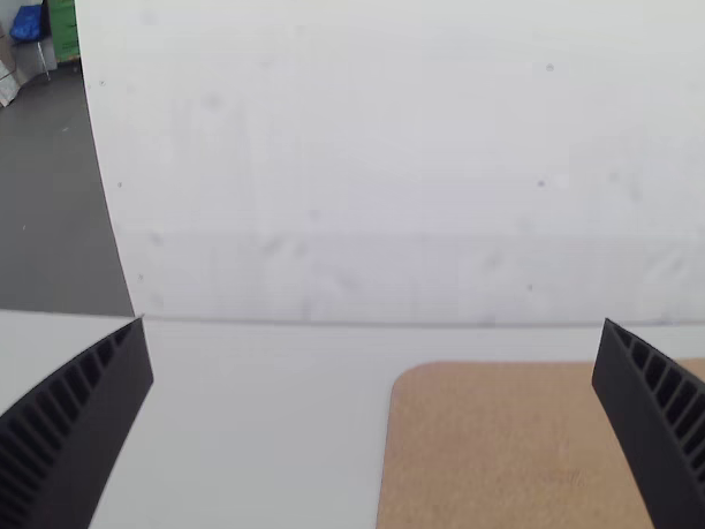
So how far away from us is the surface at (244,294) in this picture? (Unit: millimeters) Depth: 896 millimeters.
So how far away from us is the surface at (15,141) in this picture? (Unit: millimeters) Depth: 3391 millimeters.
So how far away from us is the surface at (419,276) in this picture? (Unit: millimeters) Depth: 850 millimeters.
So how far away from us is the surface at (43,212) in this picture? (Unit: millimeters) Depth: 2471 millimeters.
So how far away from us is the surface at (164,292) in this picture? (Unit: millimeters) Depth: 909 millimeters.
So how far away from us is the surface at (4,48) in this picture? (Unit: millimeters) Depth: 3845 millimeters.
